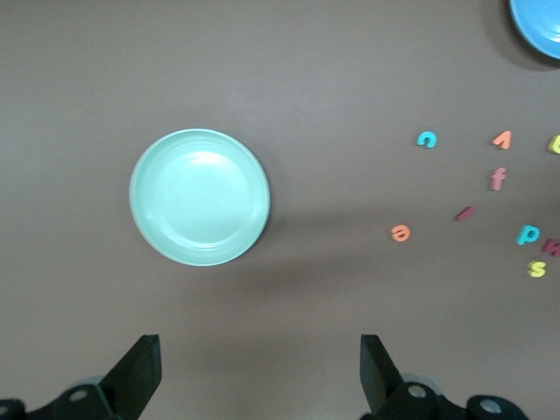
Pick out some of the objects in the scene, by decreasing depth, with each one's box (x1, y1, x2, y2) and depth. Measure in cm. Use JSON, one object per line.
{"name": "orange plastic letter", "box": [391, 225, 410, 242], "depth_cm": 51.4}
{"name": "blue plastic letter", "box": [516, 225, 540, 245], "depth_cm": 51.1}
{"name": "mint green plate", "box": [130, 129, 270, 266], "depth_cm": 50.2}
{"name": "blue plastic letter", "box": [416, 131, 438, 149], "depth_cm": 48.7}
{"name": "orange plastic letter", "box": [492, 130, 512, 150], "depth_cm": 48.4}

